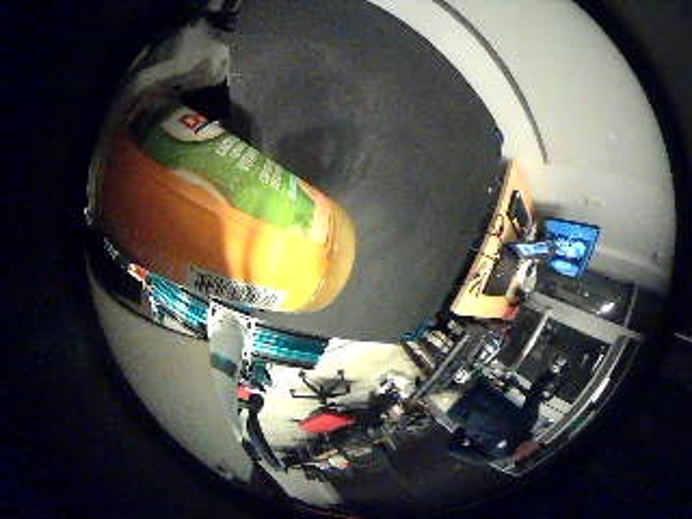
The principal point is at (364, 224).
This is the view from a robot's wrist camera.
Operator: Hey, which is nearer the camera, the surface at (496,115) or the surface at (422,230)?
Robot: The surface at (422,230).
Operator: Does the surface at (308,113) fall at a range of less than 20 inches from the camera? Yes or no?
Robot: Yes.
Operator: Would the surface at (321,81) be more than 20 inches from the camera in this shot? Yes or no?
Robot: No.
Operator: So how far away from us is the surface at (420,165) in this picture? No need to be exact.
Robot: About 15 inches.
Operator: Less than 8 inches between the lens and the surface at (407,163)? Yes or no?
Robot: No.
